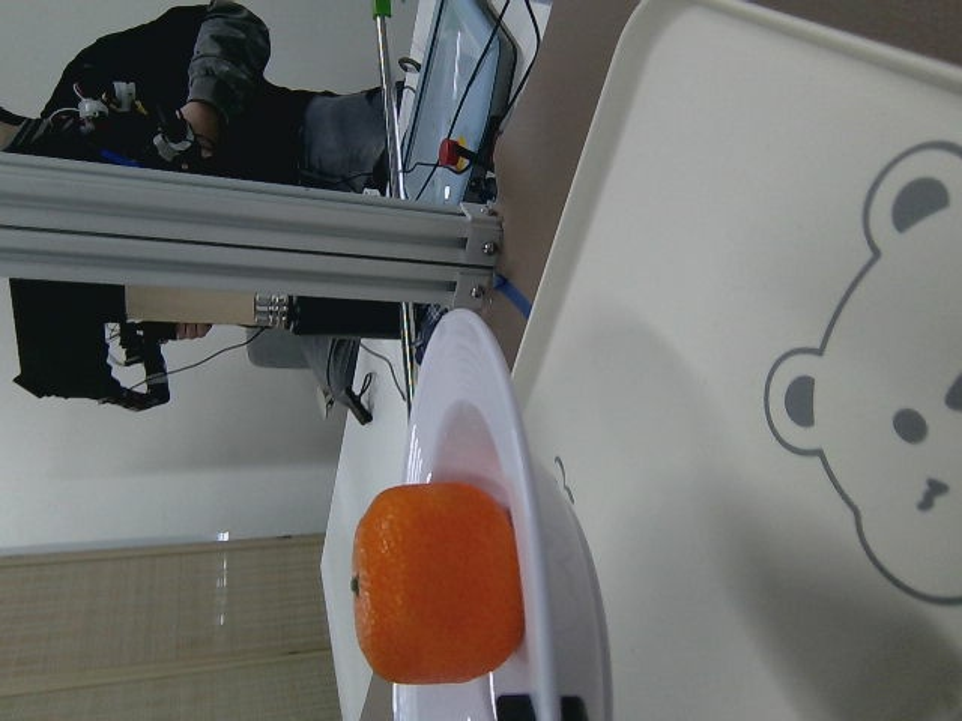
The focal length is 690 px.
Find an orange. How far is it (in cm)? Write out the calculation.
Pixel: (436, 585)
Endpoints: (428, 484), (444, 682)
Size in the image = √((444 − 428)² + (682 − 484)²) = 199 px
Physical size ≈ 5.4 cm
Depth = focal length × physical size ÷ size in the image = 690 × 5.4 ÷ 199 = 18.7 cm
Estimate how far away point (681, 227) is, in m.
0.293
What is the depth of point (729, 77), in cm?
27.0
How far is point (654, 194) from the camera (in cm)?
31.2
